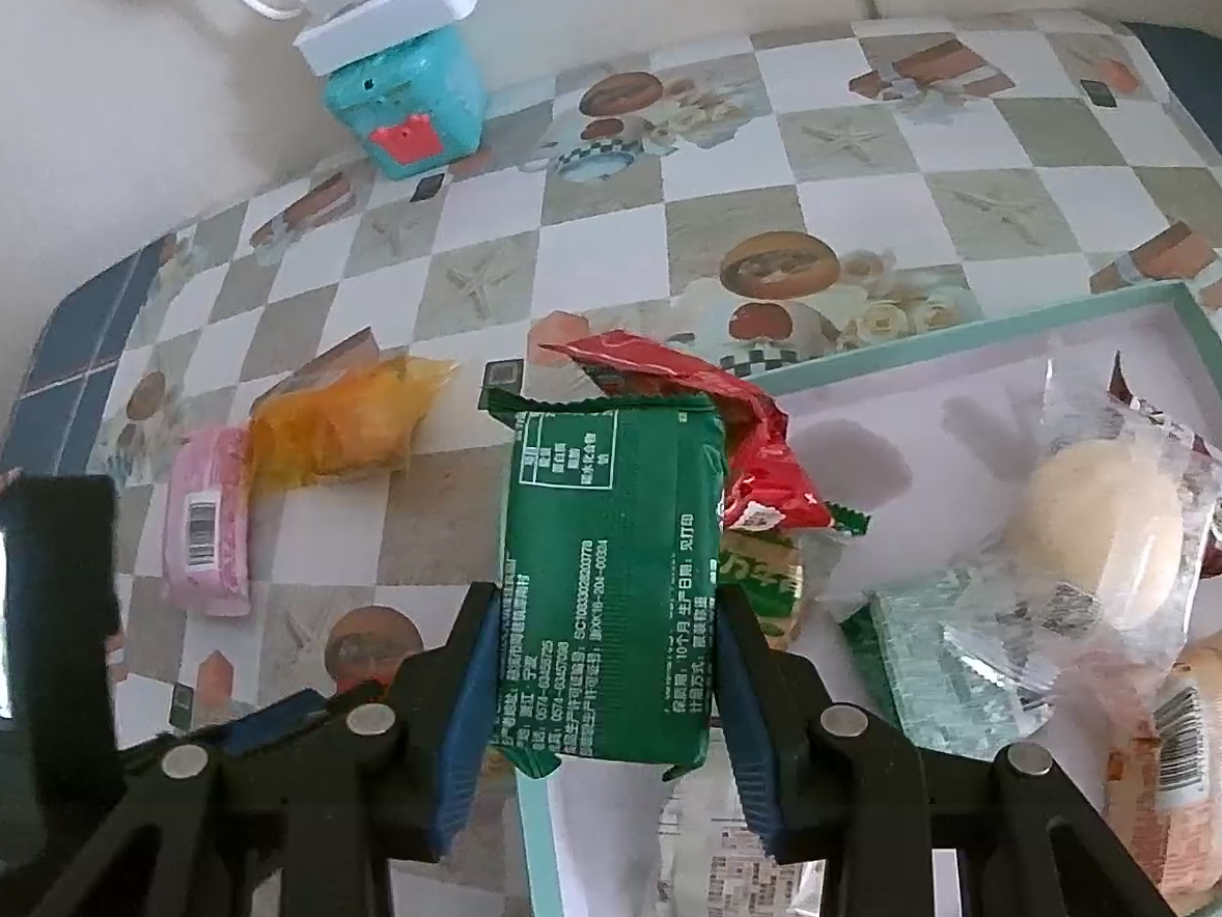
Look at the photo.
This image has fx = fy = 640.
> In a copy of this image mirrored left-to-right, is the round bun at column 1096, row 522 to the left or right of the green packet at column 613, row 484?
left
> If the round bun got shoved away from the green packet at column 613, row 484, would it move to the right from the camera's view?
yes
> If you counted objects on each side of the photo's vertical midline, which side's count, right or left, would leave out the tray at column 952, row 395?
left
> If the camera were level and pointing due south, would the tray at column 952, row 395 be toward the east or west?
west
